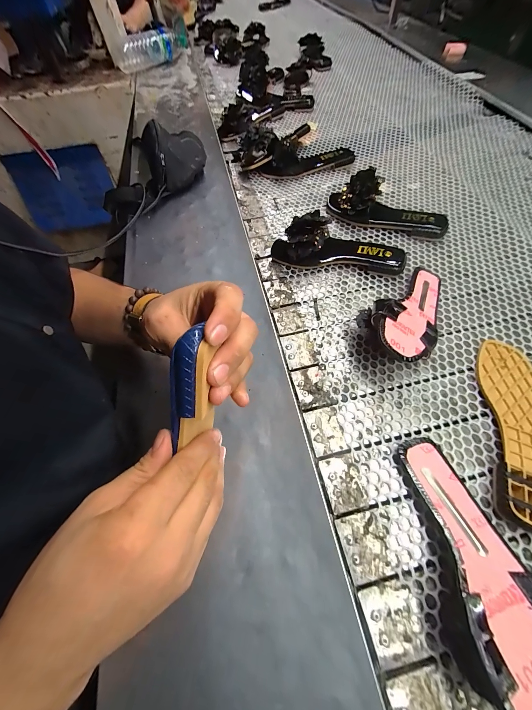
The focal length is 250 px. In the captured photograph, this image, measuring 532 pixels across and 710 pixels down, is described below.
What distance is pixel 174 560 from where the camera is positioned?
0.494 ft

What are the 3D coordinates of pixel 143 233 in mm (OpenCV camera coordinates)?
(-261, -260, 539)

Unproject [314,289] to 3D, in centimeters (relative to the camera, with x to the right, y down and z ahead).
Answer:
(9.2, -12.4, 48.2)

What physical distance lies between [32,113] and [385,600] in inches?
69.42

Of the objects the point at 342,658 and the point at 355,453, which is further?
the point at 355,453

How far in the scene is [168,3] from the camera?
43.76 inches

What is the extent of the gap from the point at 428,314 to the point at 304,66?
122.8cm

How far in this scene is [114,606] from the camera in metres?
0.133

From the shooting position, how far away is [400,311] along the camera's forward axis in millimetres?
379

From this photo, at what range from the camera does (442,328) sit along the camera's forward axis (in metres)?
0.419

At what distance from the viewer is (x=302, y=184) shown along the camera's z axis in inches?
25.93

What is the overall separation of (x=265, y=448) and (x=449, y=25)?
79.55 inches

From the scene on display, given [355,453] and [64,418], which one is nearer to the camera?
[64,418]

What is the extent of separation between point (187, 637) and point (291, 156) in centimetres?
88.7

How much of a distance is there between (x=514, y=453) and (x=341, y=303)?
0.311m

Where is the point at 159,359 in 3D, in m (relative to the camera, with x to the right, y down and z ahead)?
(-0.165, 0.007, 0.391)

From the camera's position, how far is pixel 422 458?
31.4 cm

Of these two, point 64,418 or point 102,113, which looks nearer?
point 64,418

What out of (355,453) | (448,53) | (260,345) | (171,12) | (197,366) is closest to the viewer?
(197,366)

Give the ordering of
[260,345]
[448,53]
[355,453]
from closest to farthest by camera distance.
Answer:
[355,453] → [260,345] → [448,53]

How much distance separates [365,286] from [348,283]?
1.24 inches

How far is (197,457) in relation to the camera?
188mm

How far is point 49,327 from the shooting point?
0.847 ft
